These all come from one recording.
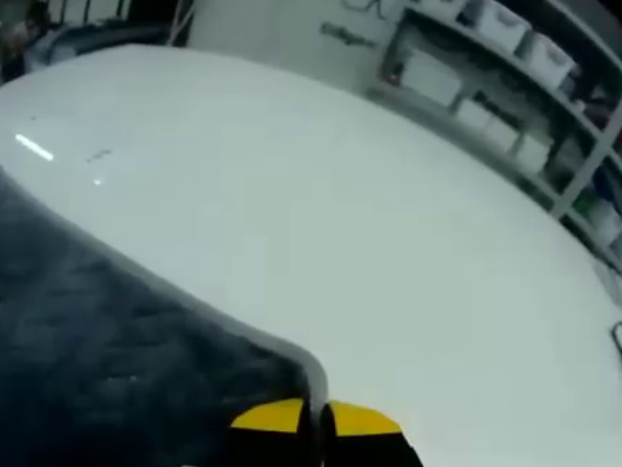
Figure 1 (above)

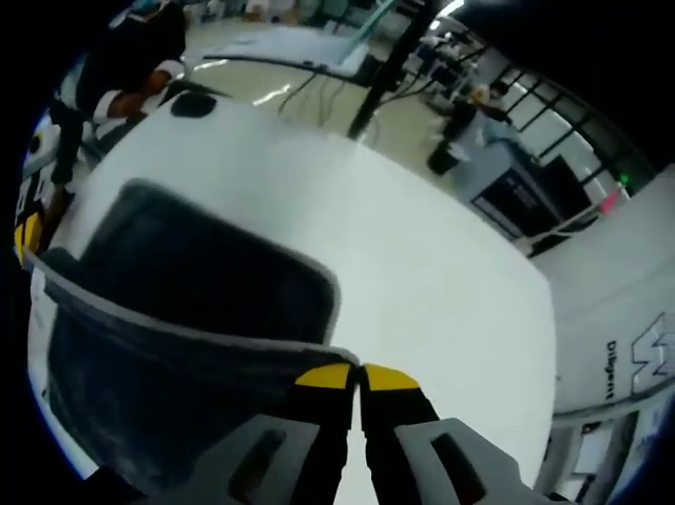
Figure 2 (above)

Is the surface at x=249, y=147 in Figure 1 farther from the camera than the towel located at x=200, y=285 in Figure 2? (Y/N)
Y.
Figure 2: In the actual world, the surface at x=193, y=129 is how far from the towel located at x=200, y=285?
~26.7 cm.
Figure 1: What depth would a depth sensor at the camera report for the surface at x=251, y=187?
~22.4 cm.
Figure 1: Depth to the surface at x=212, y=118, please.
~31.0 cm.
